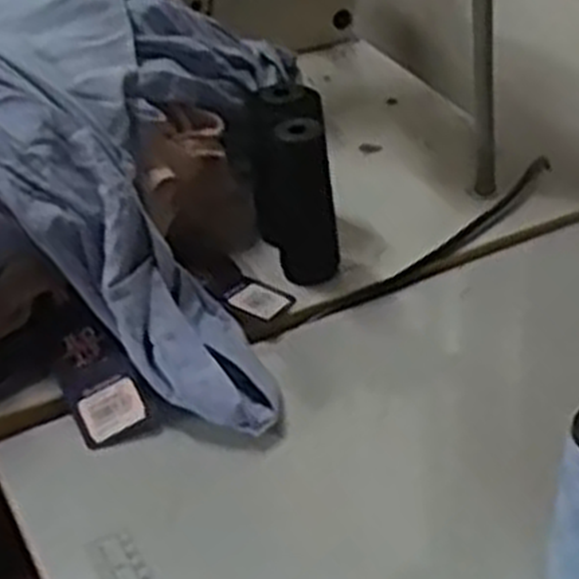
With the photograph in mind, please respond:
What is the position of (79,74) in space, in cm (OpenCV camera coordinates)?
(-13.8, -14.4, 72.0)

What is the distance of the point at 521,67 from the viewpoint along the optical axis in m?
1.05

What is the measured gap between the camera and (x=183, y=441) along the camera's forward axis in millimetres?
635

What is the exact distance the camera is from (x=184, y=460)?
62.5cm

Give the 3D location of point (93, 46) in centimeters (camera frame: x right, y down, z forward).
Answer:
(-13.2, -16.6, 73.5)

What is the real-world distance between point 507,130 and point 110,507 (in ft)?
2.23

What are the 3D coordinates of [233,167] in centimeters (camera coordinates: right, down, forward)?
(-4.2, -9.5, 82.0)

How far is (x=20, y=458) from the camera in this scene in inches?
24.93

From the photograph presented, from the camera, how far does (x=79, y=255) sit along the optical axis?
25.83 inches

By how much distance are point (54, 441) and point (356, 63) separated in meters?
0.58

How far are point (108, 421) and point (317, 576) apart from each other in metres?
0.17

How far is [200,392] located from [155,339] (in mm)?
45

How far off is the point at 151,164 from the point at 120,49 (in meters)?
0.09

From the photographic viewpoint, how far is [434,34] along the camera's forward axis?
1306 millimetres

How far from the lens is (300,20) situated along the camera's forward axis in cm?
106.2

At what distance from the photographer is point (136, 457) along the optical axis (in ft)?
2.07

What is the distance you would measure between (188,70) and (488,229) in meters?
0.25

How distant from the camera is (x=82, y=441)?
64.4cm
